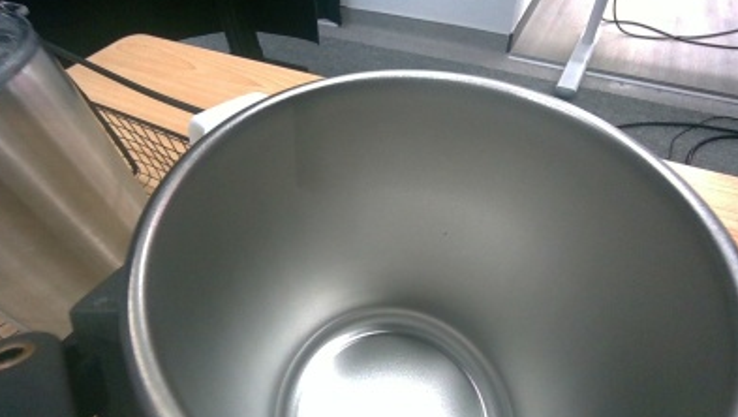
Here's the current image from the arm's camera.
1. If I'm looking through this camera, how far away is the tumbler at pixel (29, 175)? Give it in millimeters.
152 mm
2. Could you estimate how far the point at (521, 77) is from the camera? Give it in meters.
1.483 m
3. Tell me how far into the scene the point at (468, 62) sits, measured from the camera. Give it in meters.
1.574 m
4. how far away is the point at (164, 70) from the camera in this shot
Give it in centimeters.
45.6 cm
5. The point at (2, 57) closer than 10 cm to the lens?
no
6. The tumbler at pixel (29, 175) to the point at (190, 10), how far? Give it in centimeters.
131.2 cm
